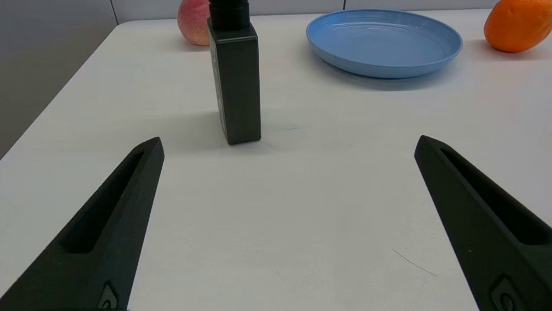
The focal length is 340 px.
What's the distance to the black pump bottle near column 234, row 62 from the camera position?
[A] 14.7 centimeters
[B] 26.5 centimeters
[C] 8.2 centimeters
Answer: B
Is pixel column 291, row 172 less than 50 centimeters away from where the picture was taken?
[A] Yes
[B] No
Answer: A
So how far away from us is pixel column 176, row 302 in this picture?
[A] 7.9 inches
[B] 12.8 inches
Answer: A
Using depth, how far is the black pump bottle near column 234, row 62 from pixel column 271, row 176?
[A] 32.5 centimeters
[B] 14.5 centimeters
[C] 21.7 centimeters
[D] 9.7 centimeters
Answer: D
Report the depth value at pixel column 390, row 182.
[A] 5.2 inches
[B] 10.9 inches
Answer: B
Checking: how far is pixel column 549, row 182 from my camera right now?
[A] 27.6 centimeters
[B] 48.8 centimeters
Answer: A
